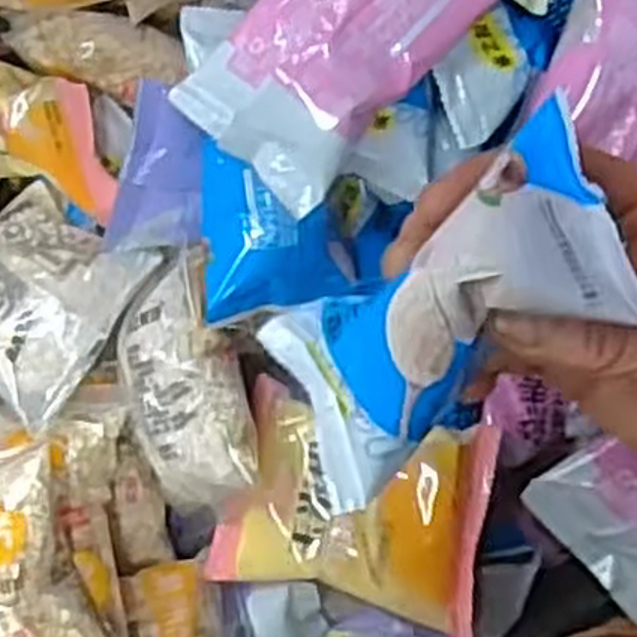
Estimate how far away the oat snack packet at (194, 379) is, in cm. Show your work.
Opposite edges: (163, 268), (219, 512)
Real span ≈ 9.5 cm
Span in pixels = √((219 − 163)² + (512 − 268)²) = 250 px
Focal length ≈ 1070 px
Depth = focal length × real span ÷ span in pixels = 1070 × 9.5 ÷ 250 = 40.7 cm
